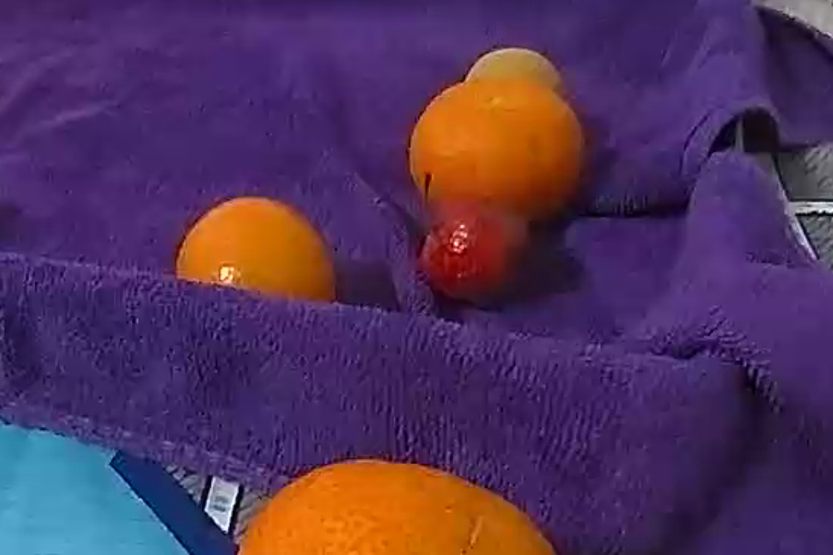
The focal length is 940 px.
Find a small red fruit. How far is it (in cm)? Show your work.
Position in the image: (470, 254)
Edge pixels: (455, 298), (487, 204)
Size in pixels = √((487 − 455)² + (298 − 204)²) = 99 px
Actual size ≈ 2.0 cm
Distance from the camera = focal length × actual size / size in pixels = 940 × 2.0 / 99 = 19.0 cm
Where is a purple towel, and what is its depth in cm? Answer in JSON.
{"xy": [706, 411], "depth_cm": 13.5}
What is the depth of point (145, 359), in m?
0.159
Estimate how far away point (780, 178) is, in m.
0.237
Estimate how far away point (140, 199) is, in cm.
23.0
